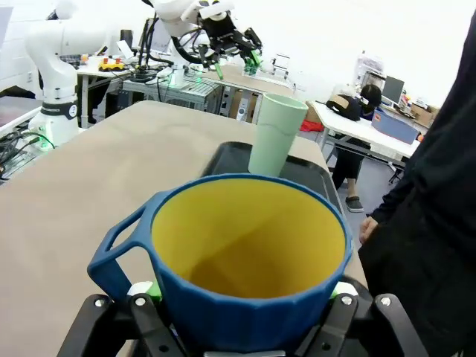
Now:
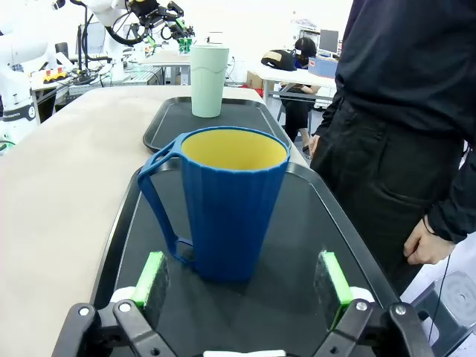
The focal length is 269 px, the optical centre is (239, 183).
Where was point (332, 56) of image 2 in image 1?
[392, 105]
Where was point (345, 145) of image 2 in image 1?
[405, 257]
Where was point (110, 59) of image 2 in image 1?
[172, 64]
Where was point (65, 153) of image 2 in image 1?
[95, 192]
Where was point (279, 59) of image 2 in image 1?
[345, 106]
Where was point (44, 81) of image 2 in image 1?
[100, 68]
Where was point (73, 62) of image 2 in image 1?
[134, 52]
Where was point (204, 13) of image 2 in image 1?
[275, 34]
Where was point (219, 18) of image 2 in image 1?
[288, 41]
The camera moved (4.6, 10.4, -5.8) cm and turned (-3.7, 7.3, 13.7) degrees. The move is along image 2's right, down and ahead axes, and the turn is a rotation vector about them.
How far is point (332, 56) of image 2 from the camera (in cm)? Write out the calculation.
Same point in image 1: (392, 105)
Lens distortion: too large to triangulate
Depth by eye ≈ 338.0 cm
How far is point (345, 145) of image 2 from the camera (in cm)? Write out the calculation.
Same point in image 1: (405, 257)
Lens distortion: too large to triangulate
Depth by eye ≈ 46.6 cm
